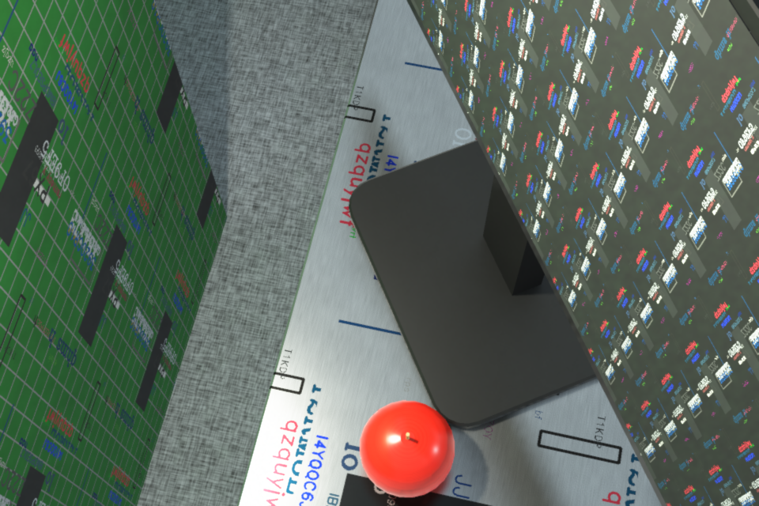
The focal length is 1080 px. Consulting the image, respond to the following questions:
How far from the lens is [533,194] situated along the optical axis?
652 mm

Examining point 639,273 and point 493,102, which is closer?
point 639,273

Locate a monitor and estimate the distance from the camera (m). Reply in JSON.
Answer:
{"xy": [605, 220], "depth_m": 0.550}

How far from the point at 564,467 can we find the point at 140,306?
75.3cm

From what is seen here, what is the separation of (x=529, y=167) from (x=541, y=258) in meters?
0.074

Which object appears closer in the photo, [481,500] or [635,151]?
[635,151]

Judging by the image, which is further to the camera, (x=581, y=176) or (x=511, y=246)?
(x=511, y=246)

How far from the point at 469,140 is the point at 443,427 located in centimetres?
26.4

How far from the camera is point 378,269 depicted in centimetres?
84.5

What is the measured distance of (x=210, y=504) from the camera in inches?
61.57

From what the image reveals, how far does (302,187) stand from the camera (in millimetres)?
1766

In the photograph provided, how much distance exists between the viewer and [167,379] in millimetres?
1589

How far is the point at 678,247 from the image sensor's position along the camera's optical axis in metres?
0.474

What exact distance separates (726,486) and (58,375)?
81.9cm

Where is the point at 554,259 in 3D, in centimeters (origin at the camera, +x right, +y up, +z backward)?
(10.7, -0.4, -65.8)

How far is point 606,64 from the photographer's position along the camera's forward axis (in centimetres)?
47.7

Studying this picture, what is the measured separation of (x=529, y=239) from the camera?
0.697 m

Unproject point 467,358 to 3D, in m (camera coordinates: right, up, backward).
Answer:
(0.067, -0.080, -0.815)
